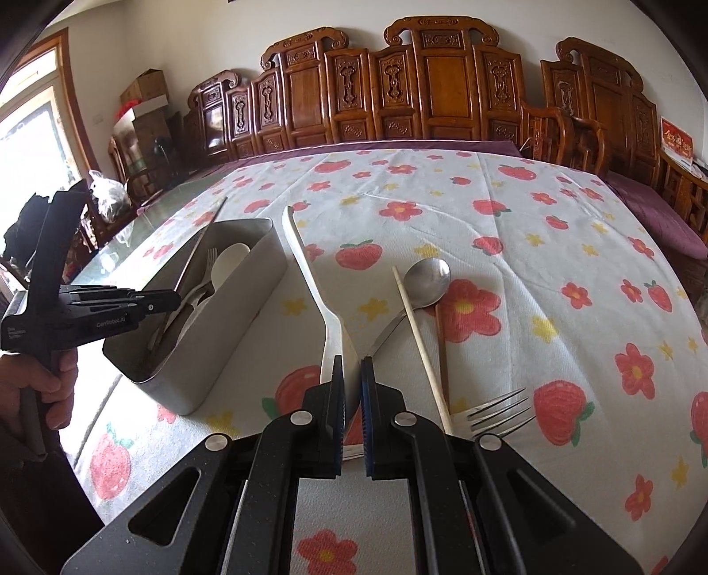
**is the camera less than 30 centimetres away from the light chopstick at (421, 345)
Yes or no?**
Yes

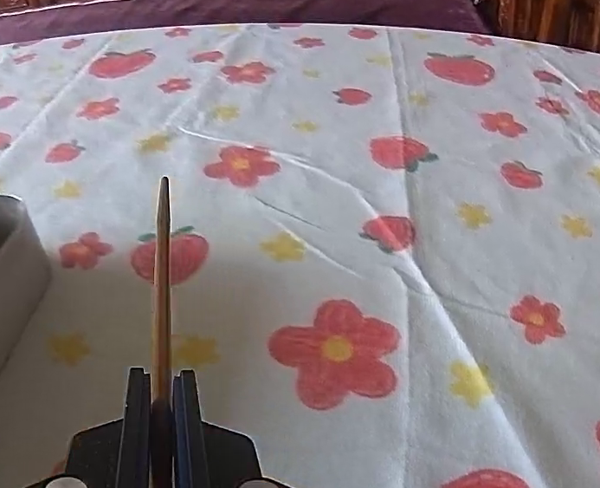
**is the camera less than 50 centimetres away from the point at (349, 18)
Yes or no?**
No

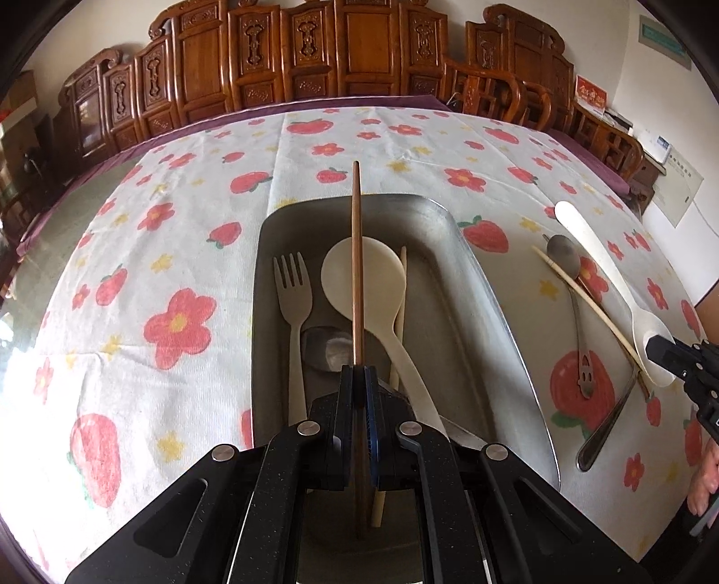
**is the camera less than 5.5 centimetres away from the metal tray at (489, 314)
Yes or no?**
No

